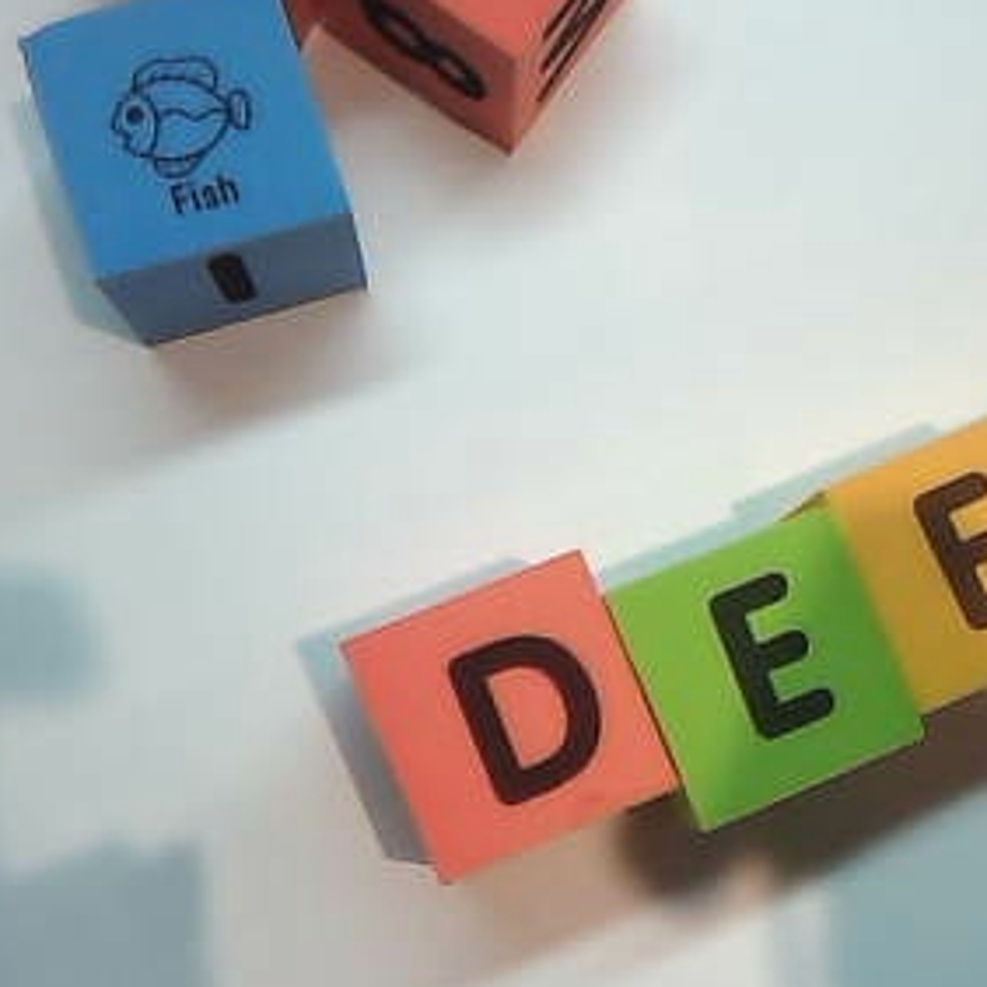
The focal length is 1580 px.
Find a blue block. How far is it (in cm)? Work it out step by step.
Position in the image: (180, 117)
Edge pixels: (71, 196), (322, 120)
Apparent span = √((322 - 71)² + (196 - 120)²) = 262 px
Real span ≈ 4.9 cm
Depth = focal length · real span / apparent span = 1580 · 4.9 / 262 = 29.5 cm
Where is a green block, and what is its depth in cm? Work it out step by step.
Position in the image: (754, 642)
Edge pixels: (717, 550), (814, 783)
Apparent span = √((814 - 717)² + (783 - 550)²) = 252 px
Real span ≈ 5.0 cm
Depth = focal length · real span / apparent span = 1580 · 5.0 / 252 = 31.3 cm
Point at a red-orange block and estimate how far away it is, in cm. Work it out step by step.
Position in the image: (505, 705)
Edge pixels: (392, 762), (632, 665)
Apparent span = √((632 - 392)² + (762 - 665)²) = 259 px
Real span ≈ 4.9 cm
Depth = focal length · real span / apparent span = 1580 · 4.9 / 259 = 29.9 cm
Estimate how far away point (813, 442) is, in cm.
37.0
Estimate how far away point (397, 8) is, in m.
0.326
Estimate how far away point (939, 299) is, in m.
0.377
